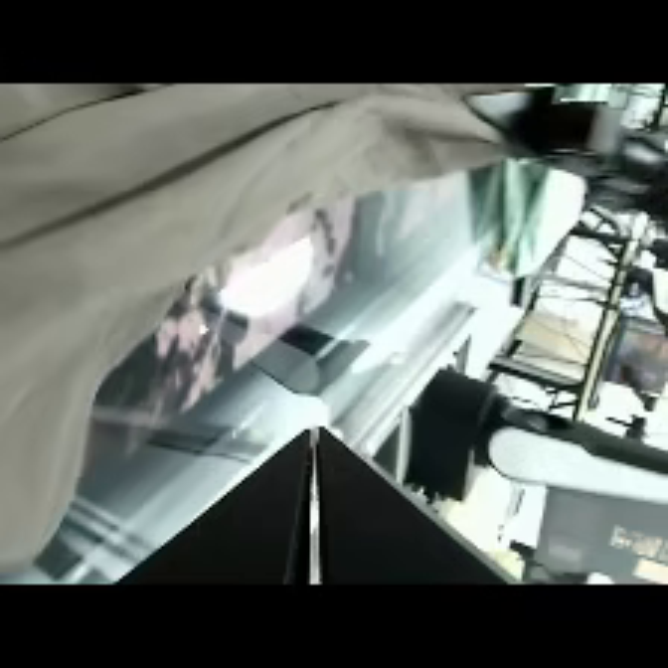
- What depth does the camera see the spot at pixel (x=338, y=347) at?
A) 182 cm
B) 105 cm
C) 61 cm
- C
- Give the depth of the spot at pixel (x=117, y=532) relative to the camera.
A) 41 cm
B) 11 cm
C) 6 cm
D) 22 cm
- A
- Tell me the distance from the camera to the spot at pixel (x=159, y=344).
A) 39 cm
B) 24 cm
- A
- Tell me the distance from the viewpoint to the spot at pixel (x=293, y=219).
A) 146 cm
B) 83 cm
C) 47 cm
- C
